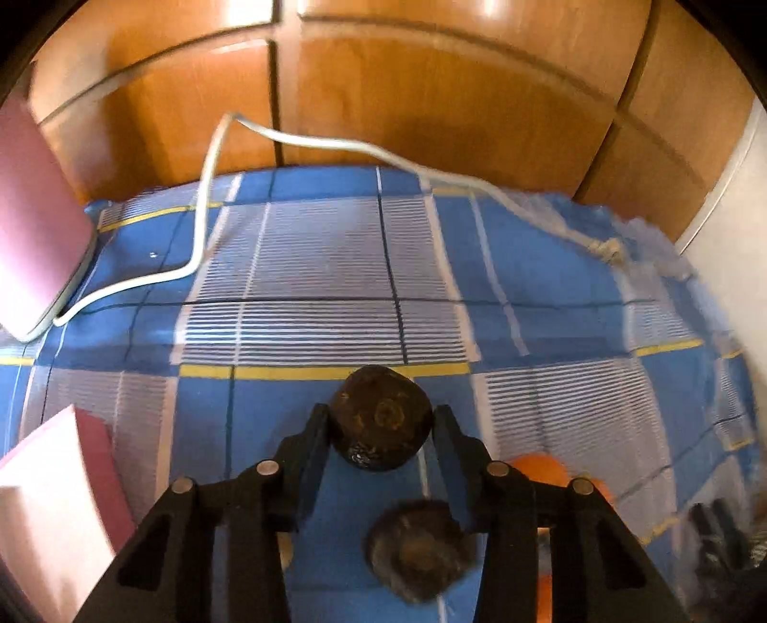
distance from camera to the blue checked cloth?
Its depth is about 7.4 inches.
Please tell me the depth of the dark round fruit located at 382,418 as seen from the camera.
The dark round fruit located at 382,418 sits about 3.9 inches away.
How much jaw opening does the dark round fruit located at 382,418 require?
roughly 1.5 inches
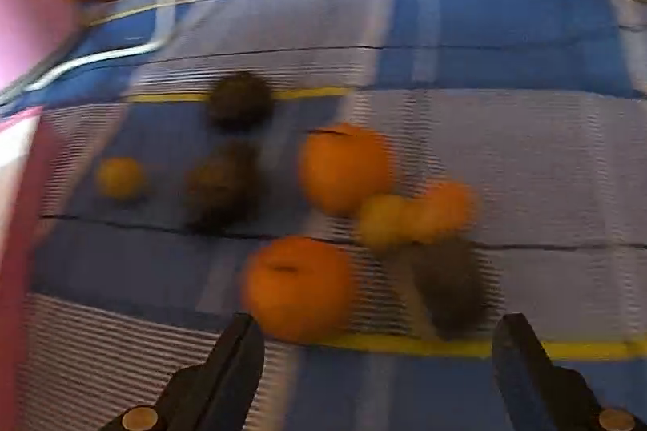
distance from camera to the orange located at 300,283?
Its depth is about 6.5 inches.
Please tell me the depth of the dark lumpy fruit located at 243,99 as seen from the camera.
The dark lumpy fruit located at 243,99 sits about 10.6 inches away.
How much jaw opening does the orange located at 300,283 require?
roughly 1.6 inches
